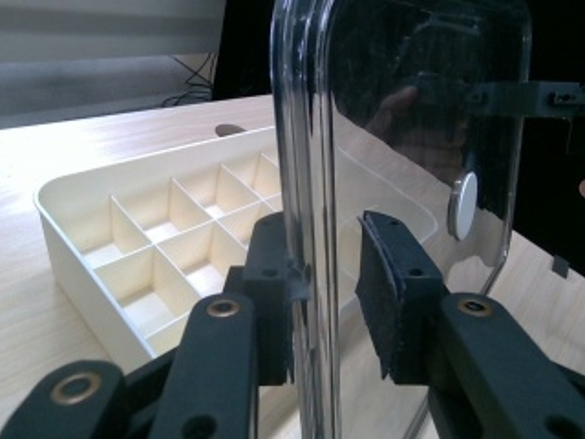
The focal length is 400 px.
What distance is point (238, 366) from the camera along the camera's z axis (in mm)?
55

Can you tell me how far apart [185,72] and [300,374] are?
215.7 cm

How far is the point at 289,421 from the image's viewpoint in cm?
27.4

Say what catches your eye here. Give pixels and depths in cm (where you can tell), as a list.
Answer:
- tray (158, 227): 36.8 cm
- lid (414, 110)

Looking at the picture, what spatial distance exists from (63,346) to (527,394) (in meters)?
0.292

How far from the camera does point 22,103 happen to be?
150.7 cm

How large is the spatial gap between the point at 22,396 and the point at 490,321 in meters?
0.276

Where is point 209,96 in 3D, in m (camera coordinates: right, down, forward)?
(-0.424, -0.628, 2.015)

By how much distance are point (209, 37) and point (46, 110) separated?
73.6cm

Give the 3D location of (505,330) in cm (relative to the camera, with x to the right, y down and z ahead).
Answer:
(3.4, 1.8, 6.4)

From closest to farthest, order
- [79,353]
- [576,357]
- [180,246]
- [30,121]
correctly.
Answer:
1. [79,353]
2. [180,246]
3. [576,357]
4. [30,121]

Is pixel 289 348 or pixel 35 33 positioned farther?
pixel 35 33

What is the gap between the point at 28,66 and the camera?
62.39 inches

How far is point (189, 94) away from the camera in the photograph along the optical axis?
1958mm

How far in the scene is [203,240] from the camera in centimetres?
33.3

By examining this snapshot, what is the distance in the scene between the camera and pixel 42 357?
257mm

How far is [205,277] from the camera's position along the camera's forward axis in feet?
1.125

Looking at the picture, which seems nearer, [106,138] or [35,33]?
[106,138]
